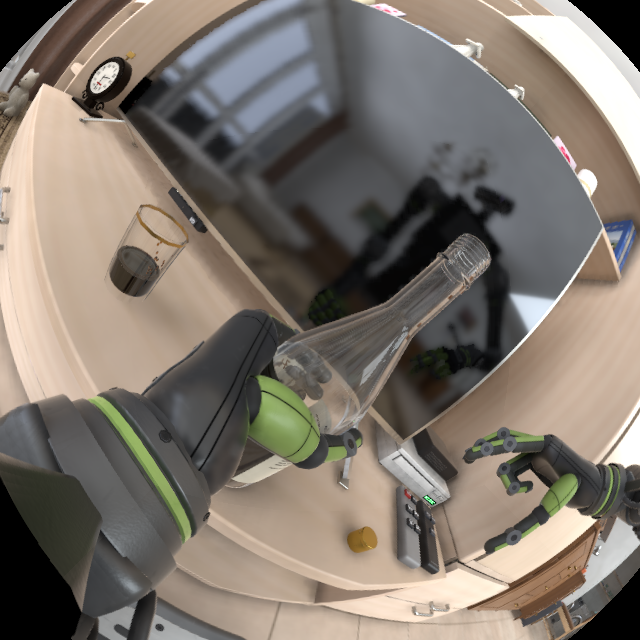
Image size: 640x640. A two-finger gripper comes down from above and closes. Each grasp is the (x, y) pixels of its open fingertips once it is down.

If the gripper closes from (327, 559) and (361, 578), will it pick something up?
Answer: No

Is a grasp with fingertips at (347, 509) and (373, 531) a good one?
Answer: No

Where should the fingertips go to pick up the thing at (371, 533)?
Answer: [[351, 523], [365, 560]]

